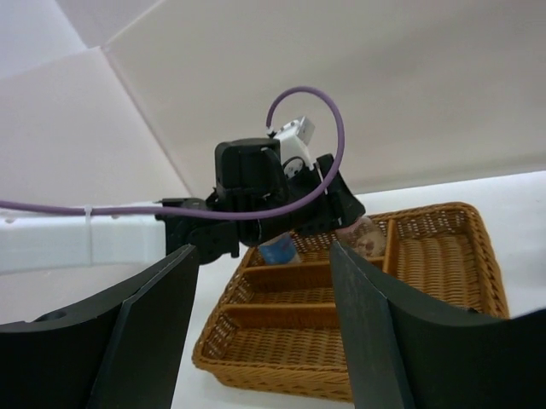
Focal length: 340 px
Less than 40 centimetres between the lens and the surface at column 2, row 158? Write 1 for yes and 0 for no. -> 0
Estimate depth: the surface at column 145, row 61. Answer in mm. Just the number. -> 844
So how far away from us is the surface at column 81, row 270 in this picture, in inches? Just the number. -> 31.6
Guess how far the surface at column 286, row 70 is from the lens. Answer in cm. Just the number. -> 69.4
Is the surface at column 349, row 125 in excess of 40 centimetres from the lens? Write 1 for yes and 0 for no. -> 1
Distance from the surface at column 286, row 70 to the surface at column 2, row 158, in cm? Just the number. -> 61.8
